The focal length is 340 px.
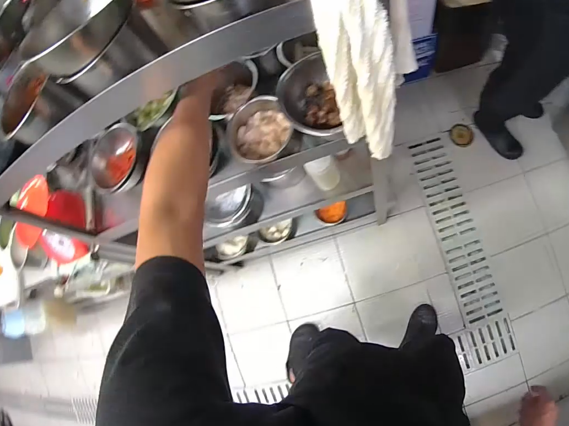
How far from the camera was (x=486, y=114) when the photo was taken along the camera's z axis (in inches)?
48.27

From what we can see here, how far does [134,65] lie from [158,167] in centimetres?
12.0

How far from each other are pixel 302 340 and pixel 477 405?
822mm

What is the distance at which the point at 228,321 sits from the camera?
1501mm

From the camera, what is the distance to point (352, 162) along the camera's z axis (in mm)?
928

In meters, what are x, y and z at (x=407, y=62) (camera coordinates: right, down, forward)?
(0.149, -0.195, 0.385)

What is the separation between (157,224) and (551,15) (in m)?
0.857

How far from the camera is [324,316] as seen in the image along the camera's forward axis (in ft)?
4.619

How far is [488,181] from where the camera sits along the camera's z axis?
1.287 metres

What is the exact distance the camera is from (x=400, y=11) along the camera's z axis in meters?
0.317

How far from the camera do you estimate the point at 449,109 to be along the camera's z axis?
4.679 feet

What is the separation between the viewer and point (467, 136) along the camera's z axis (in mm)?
1365

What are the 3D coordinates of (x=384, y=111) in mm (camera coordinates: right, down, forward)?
(127, -134, 418)

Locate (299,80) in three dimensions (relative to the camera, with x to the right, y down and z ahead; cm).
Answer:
(1.9, -23.6, 58.0)

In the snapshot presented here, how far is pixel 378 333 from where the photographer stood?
132.8 cm
